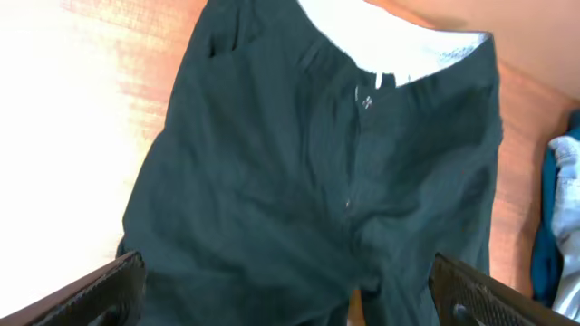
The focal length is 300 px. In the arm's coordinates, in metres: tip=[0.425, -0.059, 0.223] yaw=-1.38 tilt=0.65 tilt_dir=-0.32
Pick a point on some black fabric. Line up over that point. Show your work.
Black fabric: pixel (306, 193)
Spot straight below the gripper: (215, 217)
Gap right in the picture ≈ 0.103 m
Gap up in the picture ≈ 0.025 m
Picture right, in the arm's axes = (cos(yaw), sin(yaw)) = (cos(-1.38), sin(-1.38)) = (0.190, -0.982)
Picture up, in the arm's axes = (-sin(yaw), cos(yaw)) = (0.982, 0.190)
Move = gap right × picture right + gap up × picture up = 0.103 × (0.190, -0.982) + 0.025 × (0.982, 0.190) = (0.044, -0.096) m
Goal = tip + move = (0.425, -0.059) + (0.044, -0.096) = (0.469, -0.155) m
Length of the move = √(0.044² + (-0.096)²) = 0.106 m
Lined up before the move (within 0.02 m)? 0.106 ≥ 0.02, so no
